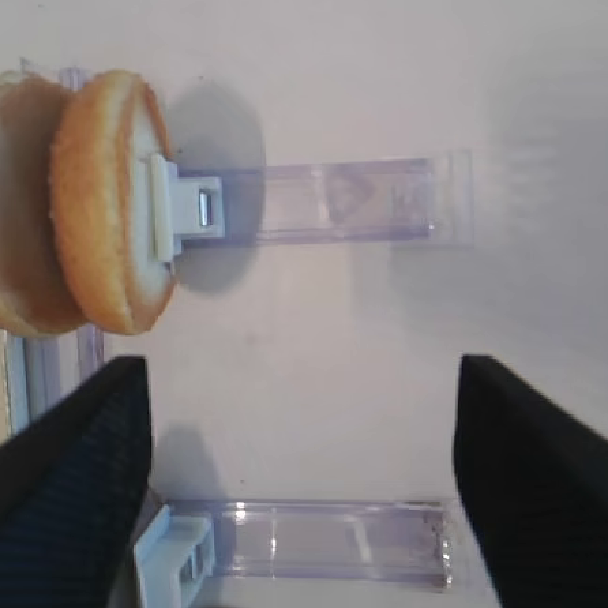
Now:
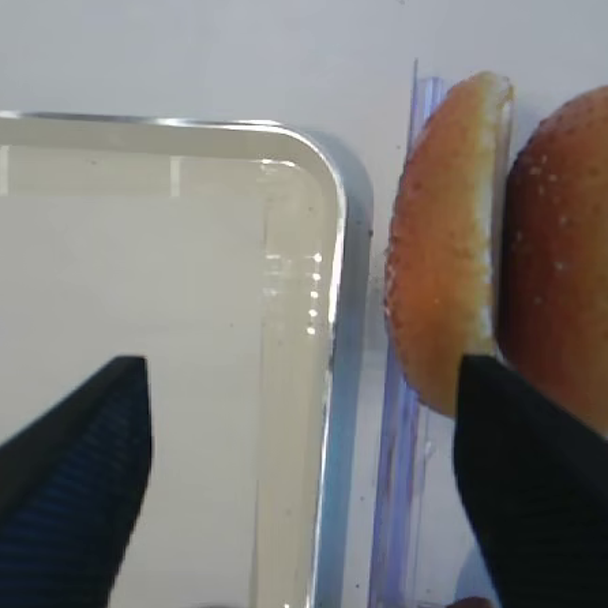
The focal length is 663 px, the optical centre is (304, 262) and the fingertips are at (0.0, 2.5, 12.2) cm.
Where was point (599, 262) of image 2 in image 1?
[60, 209]
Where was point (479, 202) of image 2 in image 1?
out of view
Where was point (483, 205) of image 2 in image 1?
out of view
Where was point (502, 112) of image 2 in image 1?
out of view
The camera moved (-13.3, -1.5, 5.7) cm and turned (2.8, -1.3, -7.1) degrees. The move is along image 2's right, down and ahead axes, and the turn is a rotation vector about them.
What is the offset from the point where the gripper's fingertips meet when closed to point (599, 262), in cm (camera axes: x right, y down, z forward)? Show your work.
Same point in image 1: (60, 209)
Lens distortion: small
Corrected for the turn = (60, 209) rotated by (-2.8, 1.3, 7.1) degrees = (84, 213)
Shift in x = 84 - 599 = -515 px
Pixels from centre = 84 - 304 = -220 px
Depth = (focal length * move right - pixels from centre * move ahead) / shift = (663 * (-13.3) - (-220) * 5.7) / (-515) = (-8817.9 - (-1254)) / (-515) = -7563.9 / (-515) = 14.7 cm
Right of the camera = (x - centre x) * depth / focal length = (599 - 304) * 14.7 / 663 = 6.5 cm
Down from the camera = (y - centre y) * depth / focal length = (262 - 262) * 14.7 / 663 = 0.0 cm
Offset = (right, down, depth) - fingertips = (6.5, 0.0, 14.7) - (0.0, 2.5, 12.2) = (6.5, -2.5, 2.5) cm
If I closed now, would that point be between the fingertips? no
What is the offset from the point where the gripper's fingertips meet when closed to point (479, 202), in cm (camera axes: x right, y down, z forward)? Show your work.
Same point in image 1: out of view, so can't triangulate
Depth by eye ~ 14.3 cm
Right of the camera = (x - centre x) * depth / focal length = (479 - 304) * 14.3 / 663 = 3.8 cm
Down from the camera = (y - centre y) * depth / focal length = (202 - 262) * 14.3 / 663 = -1.3 cm
Offset = (right, down, depth) - fingertips = (3.8, -1.3, 14.3) - (0.0, 2.5, 12.2) = (3.8, -3.8, 2.1) cm
If I closed now, would that point be between the fingertips? no
